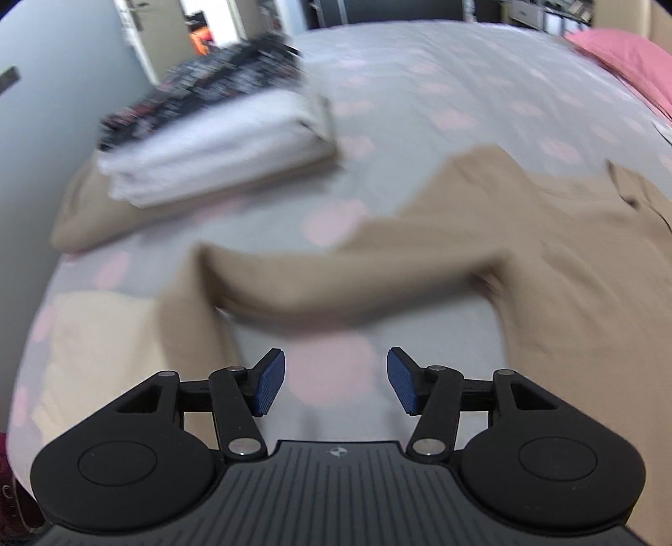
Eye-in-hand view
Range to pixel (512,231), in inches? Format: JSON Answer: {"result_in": 10.0}
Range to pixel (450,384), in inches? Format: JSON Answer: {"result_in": 3.4}
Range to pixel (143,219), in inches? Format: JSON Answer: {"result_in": 14.1}
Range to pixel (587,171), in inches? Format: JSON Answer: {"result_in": 12.3}
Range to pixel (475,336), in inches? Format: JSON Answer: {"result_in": 8.8}
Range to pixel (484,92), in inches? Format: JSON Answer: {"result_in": 18.5}
